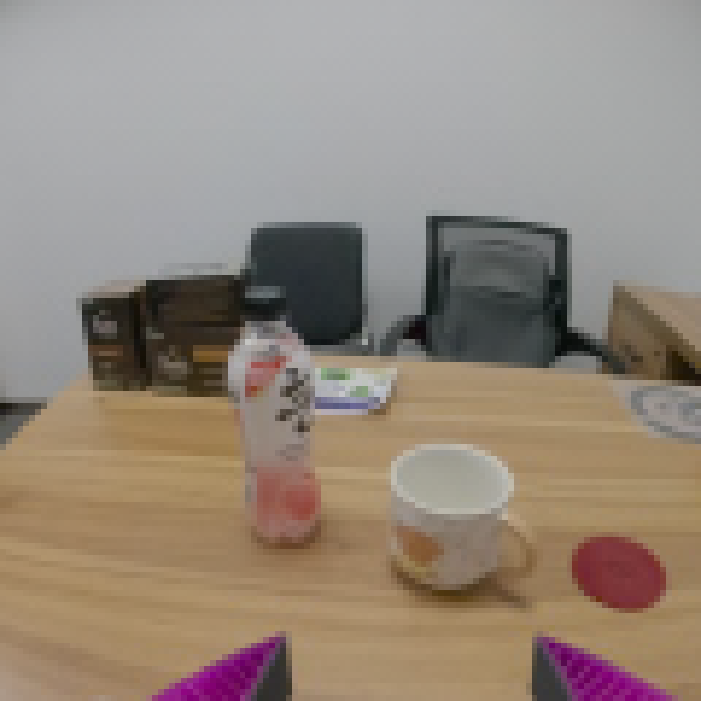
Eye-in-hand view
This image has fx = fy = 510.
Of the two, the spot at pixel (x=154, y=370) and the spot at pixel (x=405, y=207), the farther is the spot at pixel (x=405, y=207).
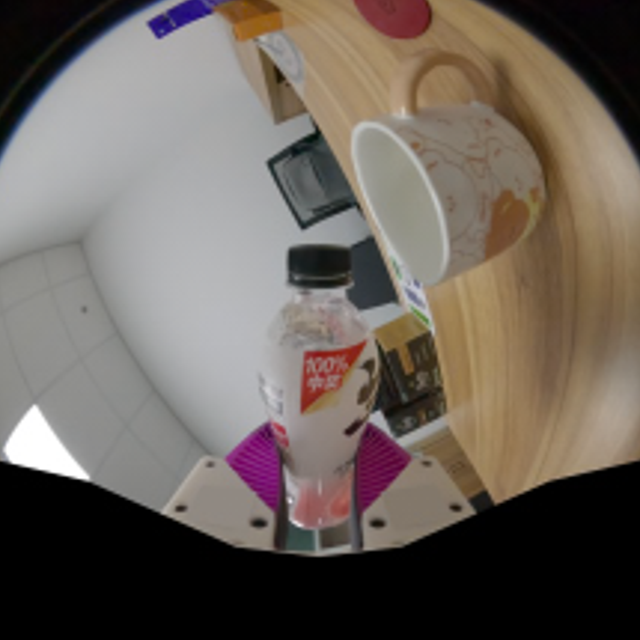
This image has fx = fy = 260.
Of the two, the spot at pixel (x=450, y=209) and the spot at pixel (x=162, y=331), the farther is the spot at pixel (x=162, y=331).
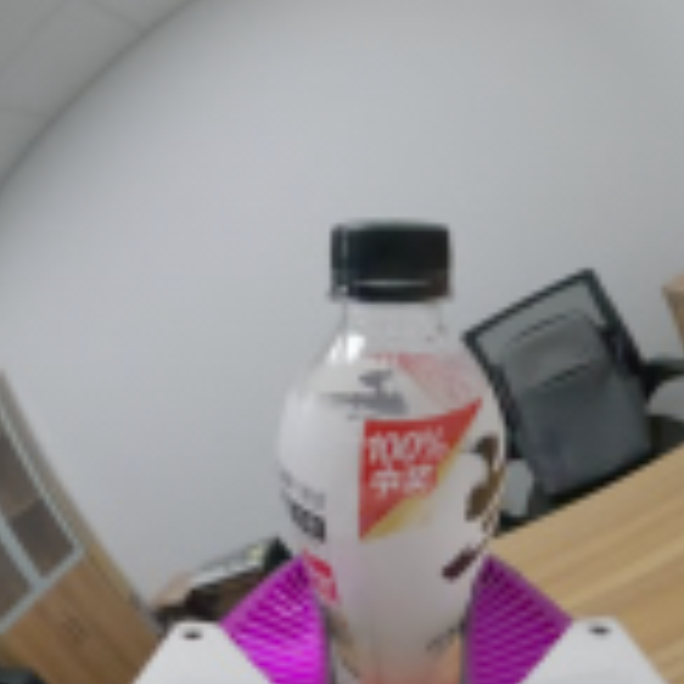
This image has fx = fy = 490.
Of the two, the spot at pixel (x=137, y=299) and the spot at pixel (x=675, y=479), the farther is the spot at pixel (x=137, y=299).
